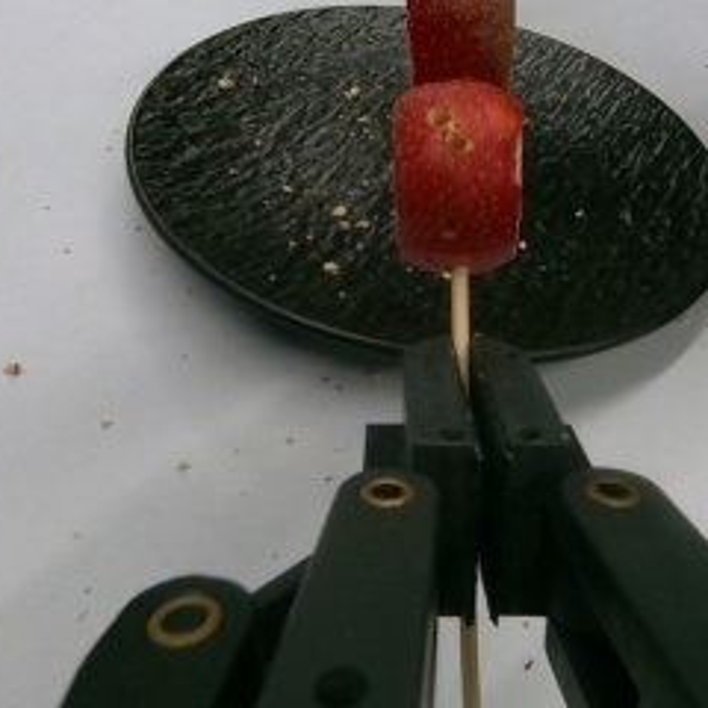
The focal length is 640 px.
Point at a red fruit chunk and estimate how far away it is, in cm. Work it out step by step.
Position in the image: (455, 116)
Opposite edges: (457, 81), (457, 264)
Span in pixels = 264 − 81 = 183 px
True span ≈ 2.6 cm
Depth = focal length × true span ÷ span in pixels = 640 × 2.6 ÷ 183 = 9.1 cm
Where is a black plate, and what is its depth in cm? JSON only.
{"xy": [261, 131], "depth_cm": 23.5}
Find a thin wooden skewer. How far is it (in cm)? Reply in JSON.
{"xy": [464, 358], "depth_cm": 10.3}
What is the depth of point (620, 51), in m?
0.344
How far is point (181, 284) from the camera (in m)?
0.198
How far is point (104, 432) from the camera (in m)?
0.163
